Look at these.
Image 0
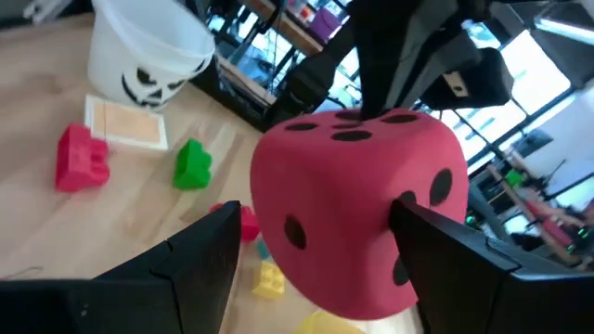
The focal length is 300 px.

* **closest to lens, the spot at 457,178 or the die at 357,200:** die at 357,200
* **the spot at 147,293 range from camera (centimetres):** 5.1
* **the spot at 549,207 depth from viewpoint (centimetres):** 314.6
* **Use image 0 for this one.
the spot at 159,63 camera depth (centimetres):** 36.3
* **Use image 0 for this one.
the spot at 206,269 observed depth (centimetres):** 7.3
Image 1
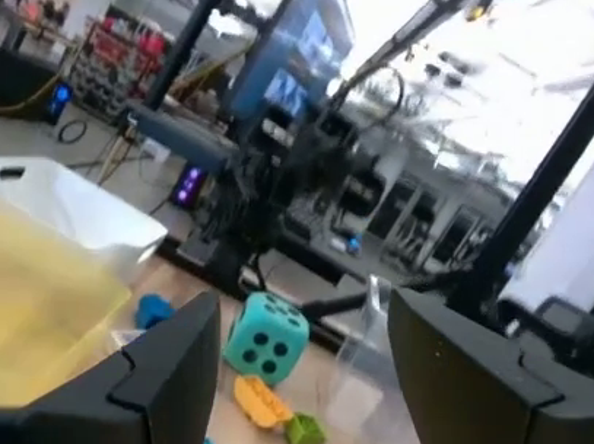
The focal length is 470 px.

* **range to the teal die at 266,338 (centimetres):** 54.6
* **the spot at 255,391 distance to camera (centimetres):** 49.1
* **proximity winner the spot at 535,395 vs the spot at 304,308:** spot at 535,395
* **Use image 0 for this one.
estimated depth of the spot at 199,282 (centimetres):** 7.0
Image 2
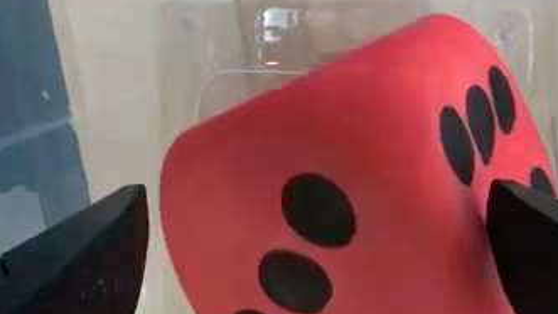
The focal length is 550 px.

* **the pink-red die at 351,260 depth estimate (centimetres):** 11.1
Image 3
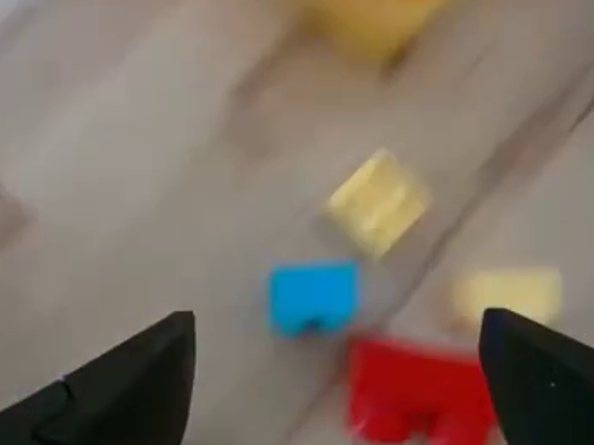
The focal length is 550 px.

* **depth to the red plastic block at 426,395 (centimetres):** 20.2
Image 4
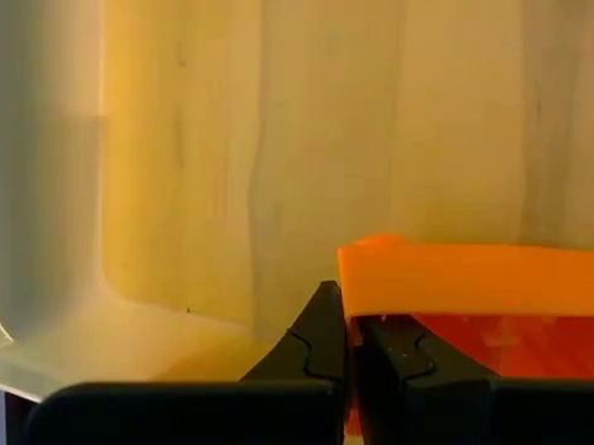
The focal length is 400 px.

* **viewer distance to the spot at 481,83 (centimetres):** 13.2
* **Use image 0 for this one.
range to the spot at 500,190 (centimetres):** 356.4
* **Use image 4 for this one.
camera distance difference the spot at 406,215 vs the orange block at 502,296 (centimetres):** 5.7
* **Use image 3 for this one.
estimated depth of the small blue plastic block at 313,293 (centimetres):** 20.6
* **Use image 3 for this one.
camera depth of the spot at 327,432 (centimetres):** 22.8
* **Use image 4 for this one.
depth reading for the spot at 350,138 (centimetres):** 15.0
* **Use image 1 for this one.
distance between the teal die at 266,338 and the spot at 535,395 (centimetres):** 50.0
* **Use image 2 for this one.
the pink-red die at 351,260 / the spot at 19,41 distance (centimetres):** 16.4
